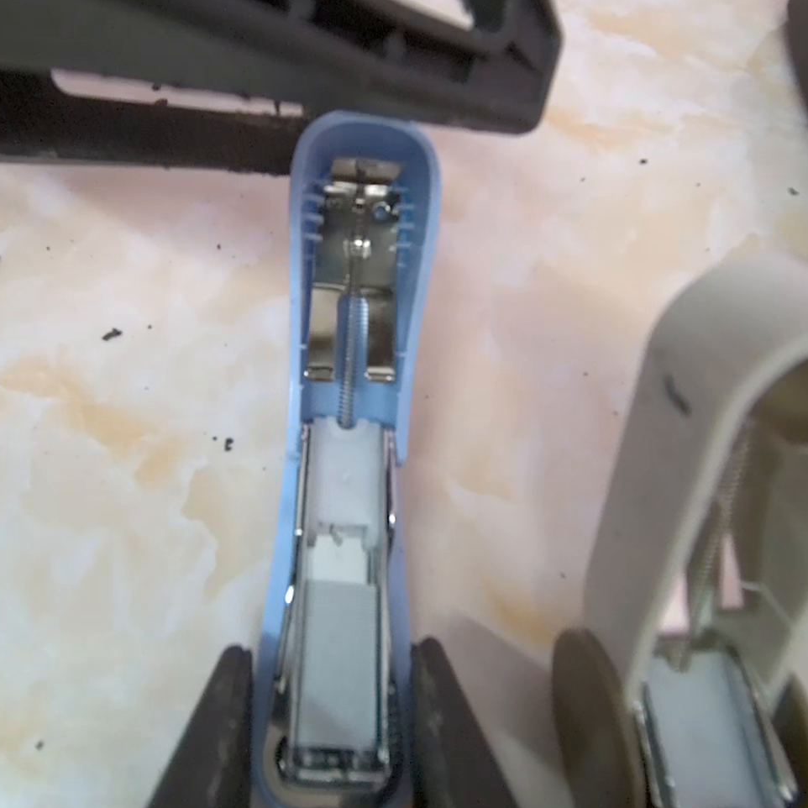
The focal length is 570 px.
Query: Could you tell me the side and height adjustment to line the gripper up with the blue stapler at pixel (347, 461)? Answer in a sentence.
Result: The in-plane displacement between the gripper axis and the blue stapler at pixel (347, 461) amounts to 0.6 cm right and 2.4 cm up.
Query: Which way, and how far, should the hand shift sideways to be centered on the staples at pixel (338, 653)? Answer in a sentence.
Result: Seen from the wrist camera, the staples at pixel (338, 653) are offset from the fingertips by 0.3 cm right.
Query: If I want the jaws centered on the staples at pixel (338, 653) vertically in the wrist view, how far up or down do I go? Answer in a sentence.
Result: In tool coordinates, the vertical delta from the gripper's pointing axis to the staples at pixel (338, 653) is 0.7 cm up.
Query: How deep is the blue stapler at pixel (347, 461) relative to the fingertips, in the gripper's pointing direction? Answer in a sentence.
Result: Along the tool axis, the blue stapler at pixel (347, 461) sits beyond the tool tip by 2.3 cm.
